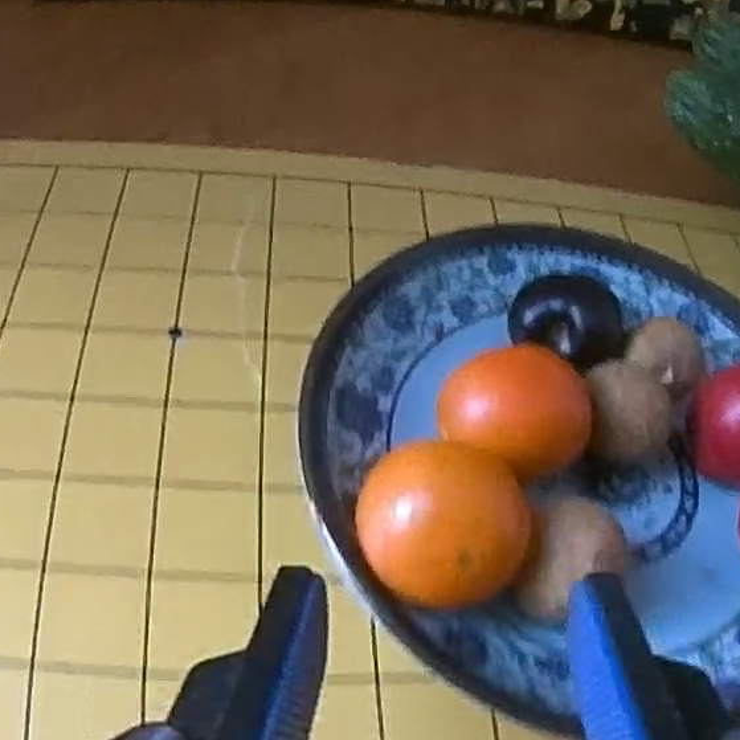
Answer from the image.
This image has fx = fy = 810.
<question>To reach the fruit plate at (x=383, y=355), does the small brown fruit at (x=581, y=540) need to go left or right, judging by the image?</question>
<answer>left</answer>
<question>So if the orange at (x=442, y=510) were to go to where the small brown fruit at (x=581, y=540) is, what's that move in the camera's left/right, up/down and forward/back?</question>
<answer>right 2.8 centimeters, down 0.8 centimeters and forward 1.2 centimeters</answer>
<question>In the frame, is the yellow grid board at (x=45, y=505) to the right or to the left of the orange at (x=442, y=510)?</question>
<answer>left</answer>
<question>Estimate the width of the orange at (x=442, y=510): is it below 7.5 centimeters? True or false?</question>
<answer>true</answer>
<question>For reaching the fruit plate at (x=383, y=355), does the small brown fruit at (x=581, y=540) go up or down in the picture?</question>
<answer>up</answer>
<question>Measured from the fruit plate at (x=383, y=355), is the yellow grid board at (x=45, y=505) up or down in the camera frame?</question>
<answer>down</answer>
